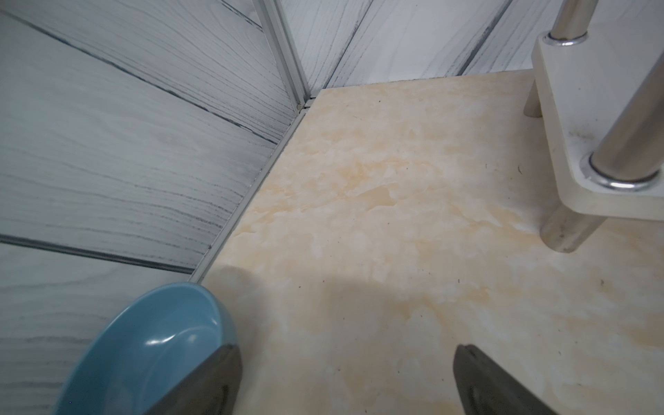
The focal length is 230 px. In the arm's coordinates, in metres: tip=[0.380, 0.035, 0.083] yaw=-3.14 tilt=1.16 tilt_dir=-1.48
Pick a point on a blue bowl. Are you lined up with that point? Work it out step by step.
Blue bowl: at (174, 326)
Where the gripper would land if lowered vertically: (364, 379)
Gap right in the picture: about -0.158 m
Gap up in the picture: about 0.038 m
Picture right, in the arm's axes = (cos(yaw), sin(yaw)) = (cos(-3.14), sin(-3.14)) = (-1.000, -0.002)
Picture up, in the arm's axes = (-sin(yaw), cos(yaw)) = (0.002, -1.000)
Move = gap right * picture right + gap up * picture up = -0.158 * (-1.000, -0.002) + 0.038 * (0.002, -1.000) = (0.158, -0.038) m
Goal = tip + move = (0.380, 0.035) + (0.158, -0.038) = (0.538, -0.003) m
Distance to move = sqrt(0.158^2 + (-0.038)^2) = 0.163 m
Lined up (within 0.02 m)? 0.163 >= 0.02, so no
